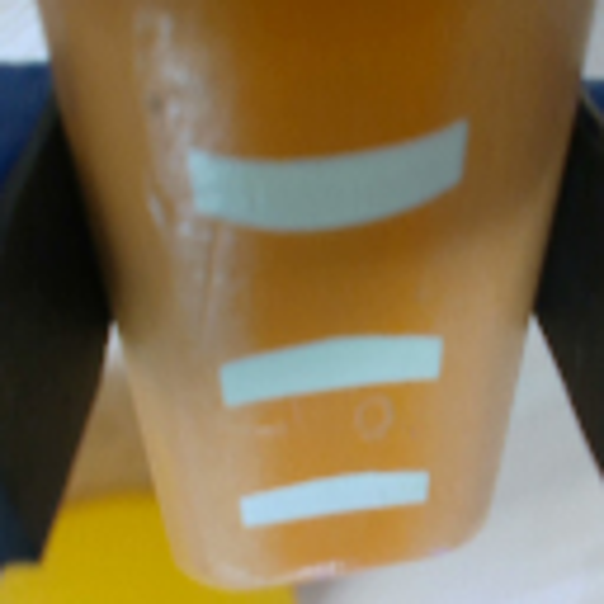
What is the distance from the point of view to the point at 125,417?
142 millimetres

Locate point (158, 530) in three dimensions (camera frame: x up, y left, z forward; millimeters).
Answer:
(-45, 38, 155)

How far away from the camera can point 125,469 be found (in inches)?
5.95

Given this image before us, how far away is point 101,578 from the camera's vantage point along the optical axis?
14.9cm

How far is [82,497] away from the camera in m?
0.155

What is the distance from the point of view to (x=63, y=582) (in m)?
0.147

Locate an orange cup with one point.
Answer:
[309, 285]

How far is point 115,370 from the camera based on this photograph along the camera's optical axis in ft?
0.441

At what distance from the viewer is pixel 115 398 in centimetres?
13.8

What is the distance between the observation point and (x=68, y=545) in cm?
15.0
